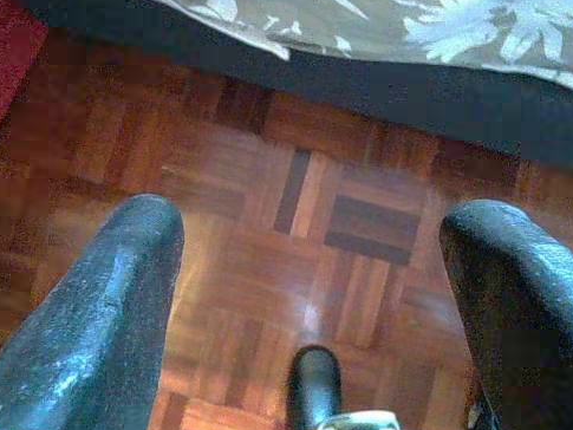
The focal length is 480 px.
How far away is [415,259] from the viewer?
691 mm

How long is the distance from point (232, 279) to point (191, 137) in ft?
0.694

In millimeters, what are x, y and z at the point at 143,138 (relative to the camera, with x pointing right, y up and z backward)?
(-208, 111, -679)

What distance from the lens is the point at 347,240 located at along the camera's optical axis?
2.252 feet

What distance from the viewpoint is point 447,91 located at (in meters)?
0.480

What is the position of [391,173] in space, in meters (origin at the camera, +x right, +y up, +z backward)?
(0.152, 0.061, -0.692)

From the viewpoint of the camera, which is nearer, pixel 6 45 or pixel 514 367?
pixel 514 367

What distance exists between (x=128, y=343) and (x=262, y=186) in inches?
24.47

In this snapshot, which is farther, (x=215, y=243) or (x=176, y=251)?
(x=215, y=243)

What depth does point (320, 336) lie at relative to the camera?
2.225 ft

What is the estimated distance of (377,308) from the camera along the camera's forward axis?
0.685 m

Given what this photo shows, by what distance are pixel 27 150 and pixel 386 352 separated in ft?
1.940

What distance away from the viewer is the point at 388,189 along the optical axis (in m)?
0.692

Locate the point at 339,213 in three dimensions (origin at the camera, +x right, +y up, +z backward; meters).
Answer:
(0.075, 0.003, -0.687)

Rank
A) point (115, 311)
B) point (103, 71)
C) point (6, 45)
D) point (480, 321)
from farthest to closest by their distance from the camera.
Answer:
point (103, 71) → point (6, 45) → point (480, 321) → point (115, 311)

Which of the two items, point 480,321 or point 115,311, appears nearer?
point 115,311

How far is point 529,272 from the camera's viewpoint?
0.235 feet

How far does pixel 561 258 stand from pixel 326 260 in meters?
0.614

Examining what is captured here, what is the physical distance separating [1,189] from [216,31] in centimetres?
42.0

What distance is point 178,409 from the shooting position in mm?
663

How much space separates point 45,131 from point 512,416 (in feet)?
2.384

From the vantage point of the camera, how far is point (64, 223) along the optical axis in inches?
26.55

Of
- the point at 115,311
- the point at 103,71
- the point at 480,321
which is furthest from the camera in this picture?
the point at 103,71
